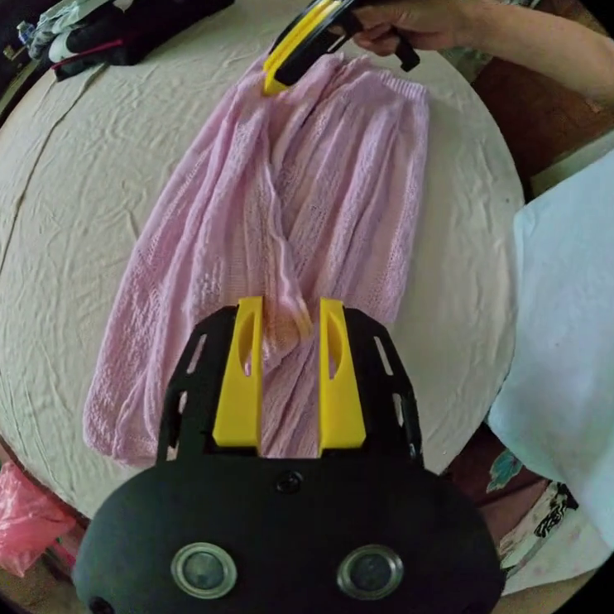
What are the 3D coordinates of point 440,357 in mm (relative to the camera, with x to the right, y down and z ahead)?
(142, 54, 221)

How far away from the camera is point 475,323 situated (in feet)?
0.75

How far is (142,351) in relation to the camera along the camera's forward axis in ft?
0.59

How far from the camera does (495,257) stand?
23.8 centimetres

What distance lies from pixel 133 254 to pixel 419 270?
28.0 centimetres

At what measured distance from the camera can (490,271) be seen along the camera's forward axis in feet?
0.77

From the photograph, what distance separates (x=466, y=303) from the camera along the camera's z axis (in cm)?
22.8

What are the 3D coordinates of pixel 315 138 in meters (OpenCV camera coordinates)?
(0.010, -0.161, 0.189)

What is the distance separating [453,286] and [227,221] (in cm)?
23.5

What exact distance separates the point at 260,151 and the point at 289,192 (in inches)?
1.95

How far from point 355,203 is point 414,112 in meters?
0.18

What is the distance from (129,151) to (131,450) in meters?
0.33

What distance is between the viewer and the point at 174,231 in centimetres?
18.1

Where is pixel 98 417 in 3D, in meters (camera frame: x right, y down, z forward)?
(-0.204, 0.112, 0.157)

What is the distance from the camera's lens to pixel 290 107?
18.8cm

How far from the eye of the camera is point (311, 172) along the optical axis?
0.619 feet

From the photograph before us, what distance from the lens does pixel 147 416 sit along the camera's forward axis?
16.9 centimetres

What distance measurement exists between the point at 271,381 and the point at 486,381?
0.26 metres
